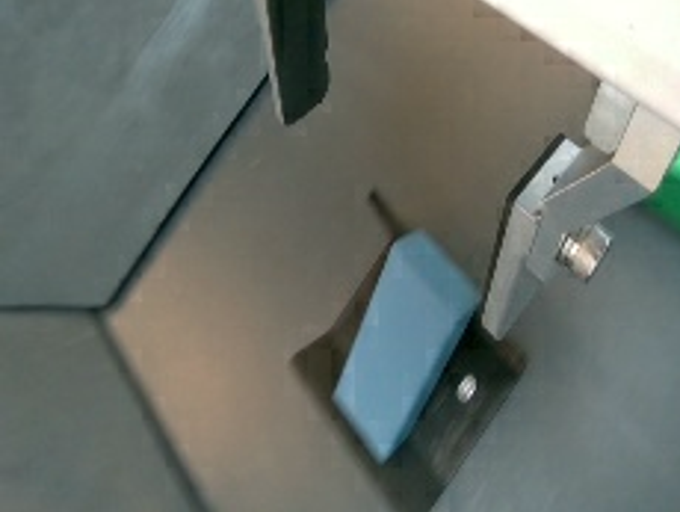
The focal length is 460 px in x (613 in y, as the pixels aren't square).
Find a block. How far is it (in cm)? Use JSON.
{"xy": [421, 306], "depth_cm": 25.6}
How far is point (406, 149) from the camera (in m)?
0.368
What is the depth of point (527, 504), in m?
0.302
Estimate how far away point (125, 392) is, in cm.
39.0
